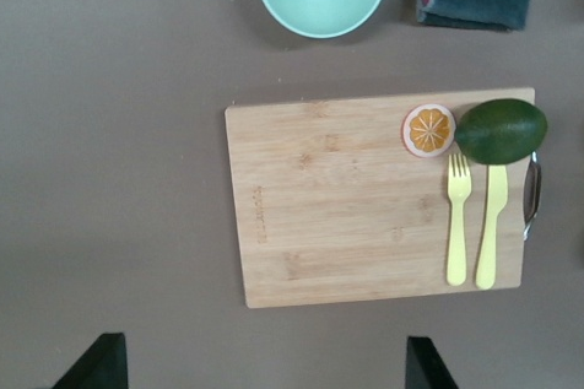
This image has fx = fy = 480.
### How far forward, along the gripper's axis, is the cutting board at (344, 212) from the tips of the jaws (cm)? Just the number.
36.9

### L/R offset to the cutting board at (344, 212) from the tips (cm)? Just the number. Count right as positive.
6.1

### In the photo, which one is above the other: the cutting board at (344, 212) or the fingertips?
the cutting board at (344, 212)

